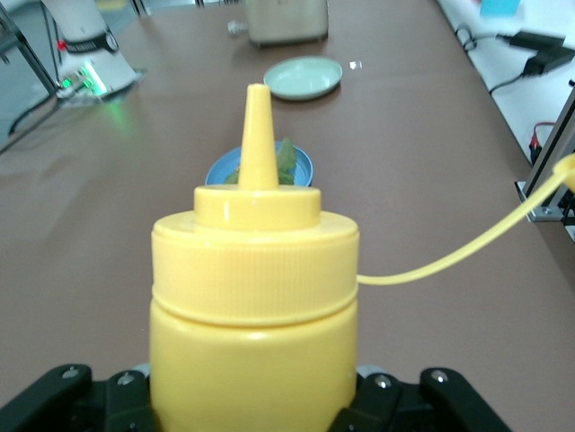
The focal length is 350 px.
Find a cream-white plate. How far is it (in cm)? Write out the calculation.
Pixel: (300, 78)
Endpoints: (264, 83), (341, 73)
Size in pixels = √((341 − 264)² + (83 − 73)²) = 78 px
Physical size ≈ 19.3 cm
Depth = focal length × physical size ÷ size in pixels = 350 × 19.3 ÷ 78 = 86.6 cm
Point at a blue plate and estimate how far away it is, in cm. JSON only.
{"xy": [228, 162], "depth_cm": 68.2}
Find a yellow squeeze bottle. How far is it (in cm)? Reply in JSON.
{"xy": [254, 315], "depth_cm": 7.9}
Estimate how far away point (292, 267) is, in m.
0.079
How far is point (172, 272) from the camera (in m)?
0.083
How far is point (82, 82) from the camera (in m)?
0.951
